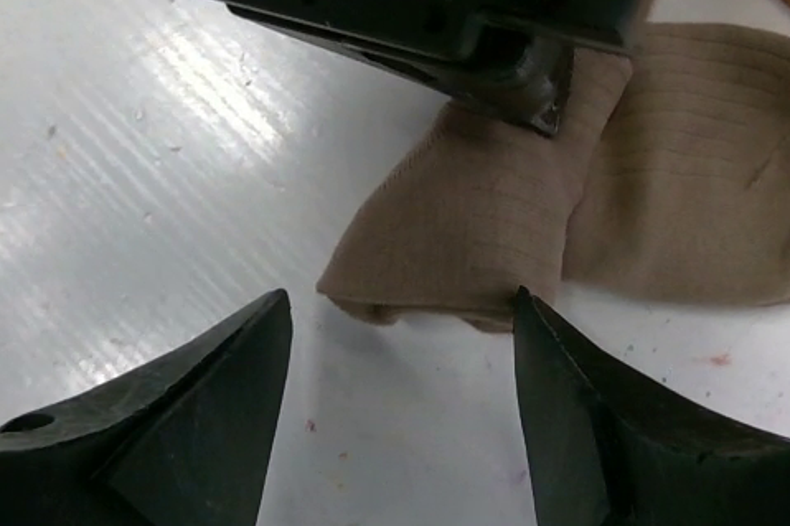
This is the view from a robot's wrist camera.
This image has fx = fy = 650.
Please check if the fingers are aligned to the tan sock at (747, 182) within 0.04 meters.
No.
The tan sock at (747, 182) — depth?
0.185 meters.
